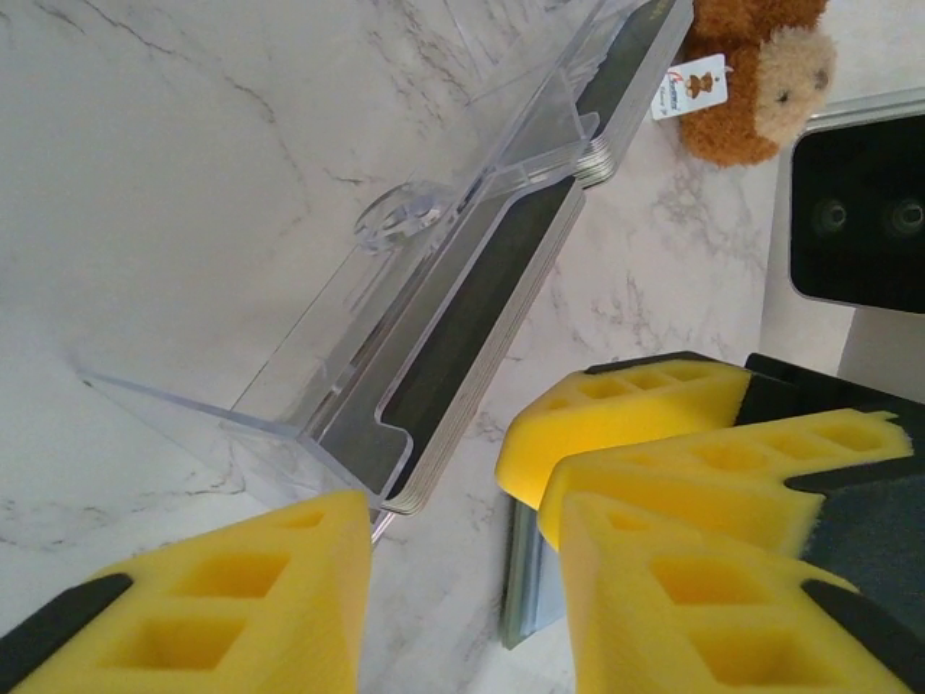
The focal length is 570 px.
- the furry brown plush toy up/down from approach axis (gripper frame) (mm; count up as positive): +54
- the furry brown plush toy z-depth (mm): 389
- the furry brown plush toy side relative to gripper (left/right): right
